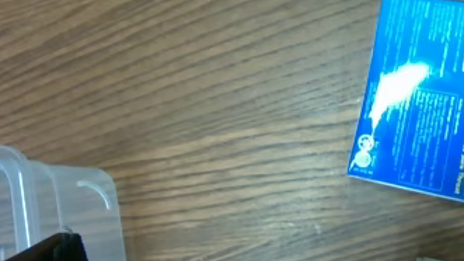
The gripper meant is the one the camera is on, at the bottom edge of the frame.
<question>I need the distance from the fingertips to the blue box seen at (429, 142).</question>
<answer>around 0.179 metres</answer>
